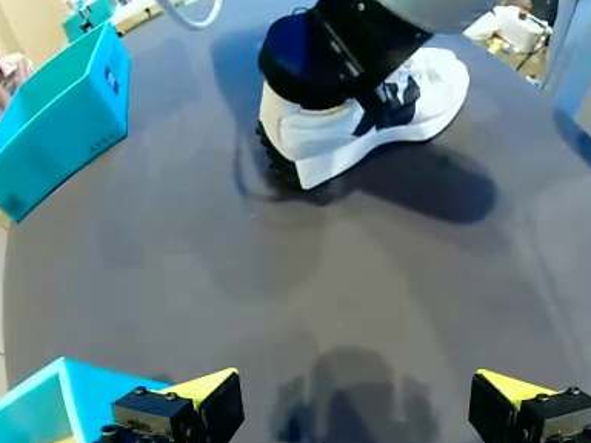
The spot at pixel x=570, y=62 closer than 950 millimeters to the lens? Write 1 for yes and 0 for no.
1
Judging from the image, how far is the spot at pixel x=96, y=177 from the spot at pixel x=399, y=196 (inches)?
About 18.0 inches apart.
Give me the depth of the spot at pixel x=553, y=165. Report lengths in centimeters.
Depth: 31.8 centimeters.
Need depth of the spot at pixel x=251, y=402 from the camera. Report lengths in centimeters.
I'd say 25.1 centimeters.
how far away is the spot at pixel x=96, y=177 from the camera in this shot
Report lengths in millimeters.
About 457 millimeters.
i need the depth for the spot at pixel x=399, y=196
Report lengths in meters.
It's about 0.331 meters away.
